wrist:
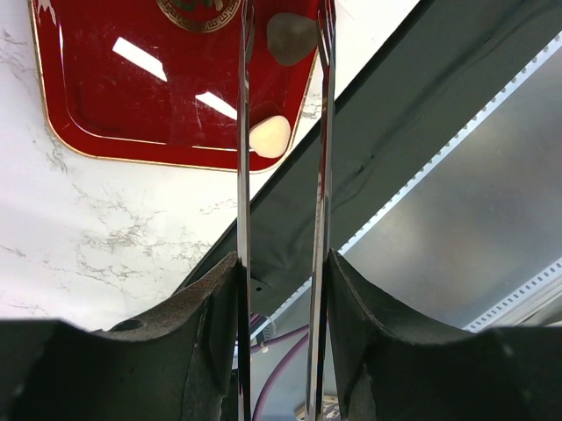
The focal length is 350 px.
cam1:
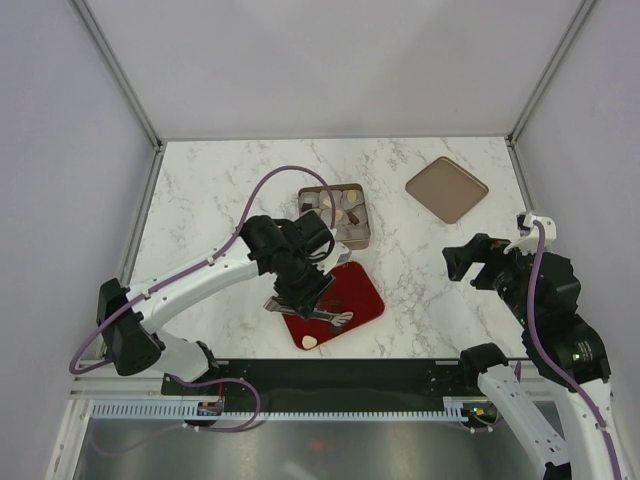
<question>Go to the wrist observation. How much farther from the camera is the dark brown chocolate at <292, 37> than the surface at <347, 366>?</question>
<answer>0.129 m</answer>
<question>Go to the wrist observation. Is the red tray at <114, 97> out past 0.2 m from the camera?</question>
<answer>Yep</answer>
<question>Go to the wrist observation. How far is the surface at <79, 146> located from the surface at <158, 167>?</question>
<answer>0.059 m</answer>
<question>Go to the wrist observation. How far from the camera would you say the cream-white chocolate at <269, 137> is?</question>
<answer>0.263 m</answer>
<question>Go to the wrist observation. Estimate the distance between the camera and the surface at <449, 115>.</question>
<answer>0.311 m</answer>
